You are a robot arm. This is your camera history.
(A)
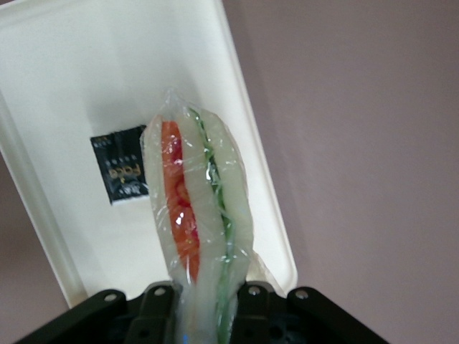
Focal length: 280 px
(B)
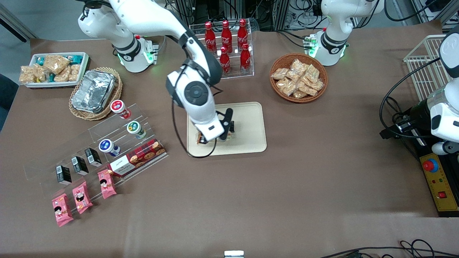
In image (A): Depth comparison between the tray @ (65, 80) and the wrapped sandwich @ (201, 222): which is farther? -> the tray
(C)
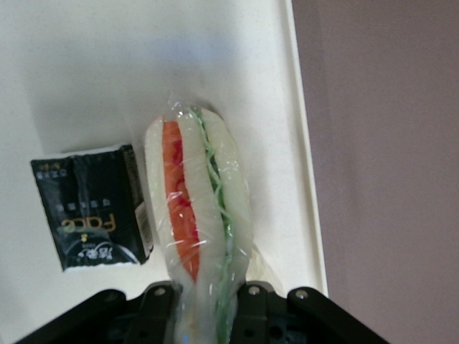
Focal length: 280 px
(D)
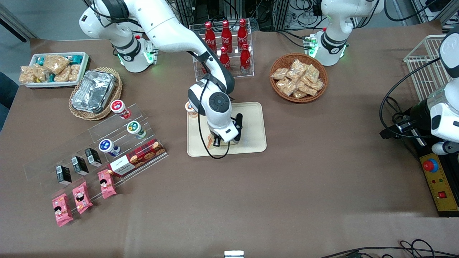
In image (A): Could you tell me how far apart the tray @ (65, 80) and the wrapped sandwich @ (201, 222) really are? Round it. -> 26 centimetres
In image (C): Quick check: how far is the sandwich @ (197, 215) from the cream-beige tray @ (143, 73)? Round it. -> 10 centimetres
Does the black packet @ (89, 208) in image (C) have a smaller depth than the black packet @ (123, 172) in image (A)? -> yep
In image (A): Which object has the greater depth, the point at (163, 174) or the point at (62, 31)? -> the point at (62, 31)
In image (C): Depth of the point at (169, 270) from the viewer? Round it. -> 12 centimetres
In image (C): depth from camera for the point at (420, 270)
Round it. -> 21 centimetres
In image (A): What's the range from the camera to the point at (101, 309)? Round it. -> 10 centimetres
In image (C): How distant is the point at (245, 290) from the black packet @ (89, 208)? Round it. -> 11 centimetres
